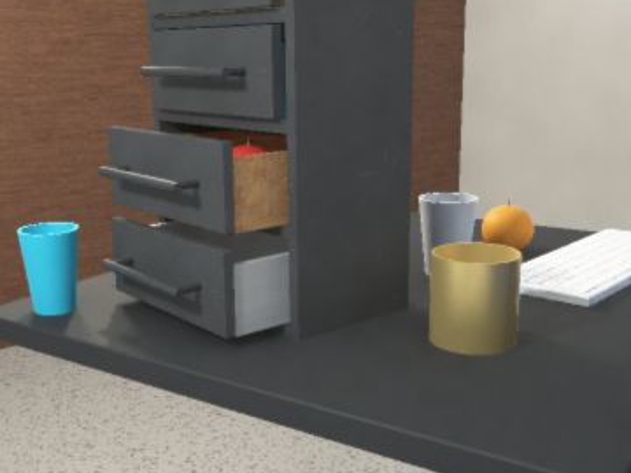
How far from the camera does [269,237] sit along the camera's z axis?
1.049m

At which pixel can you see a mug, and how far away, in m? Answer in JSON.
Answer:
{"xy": [474, 298], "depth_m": 0.828}

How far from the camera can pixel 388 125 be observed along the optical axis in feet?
3.003

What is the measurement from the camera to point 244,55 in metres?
0.856

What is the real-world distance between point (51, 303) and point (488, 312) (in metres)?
0.500

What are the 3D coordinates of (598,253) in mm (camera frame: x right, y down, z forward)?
(389, 23, 1169)

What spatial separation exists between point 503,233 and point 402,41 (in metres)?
0.409

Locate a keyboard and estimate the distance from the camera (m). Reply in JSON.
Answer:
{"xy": [598, 267], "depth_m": 1.099}

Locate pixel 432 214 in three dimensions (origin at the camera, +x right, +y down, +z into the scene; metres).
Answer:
(0.151, -0.028, 1.093)

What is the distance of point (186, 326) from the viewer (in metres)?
0.927

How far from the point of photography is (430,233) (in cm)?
110.4

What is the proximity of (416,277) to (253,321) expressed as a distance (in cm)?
32.3

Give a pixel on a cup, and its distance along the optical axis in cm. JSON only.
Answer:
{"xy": [446, 221], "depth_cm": 108.7}

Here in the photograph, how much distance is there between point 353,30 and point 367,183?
161mm

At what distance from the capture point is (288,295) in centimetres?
89.1

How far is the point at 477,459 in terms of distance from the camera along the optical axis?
2.115 ft

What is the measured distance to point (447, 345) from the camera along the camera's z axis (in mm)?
851
